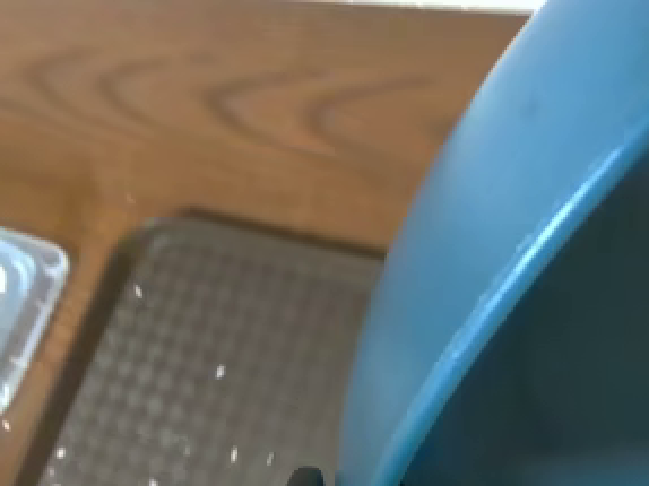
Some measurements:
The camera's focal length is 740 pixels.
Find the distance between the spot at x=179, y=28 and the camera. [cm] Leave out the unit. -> 64.5
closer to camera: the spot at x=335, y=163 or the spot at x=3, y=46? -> spot at x=335, y=163
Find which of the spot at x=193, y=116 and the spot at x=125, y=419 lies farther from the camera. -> spot at x=193, y=116
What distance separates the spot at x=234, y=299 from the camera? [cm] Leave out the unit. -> 52.0
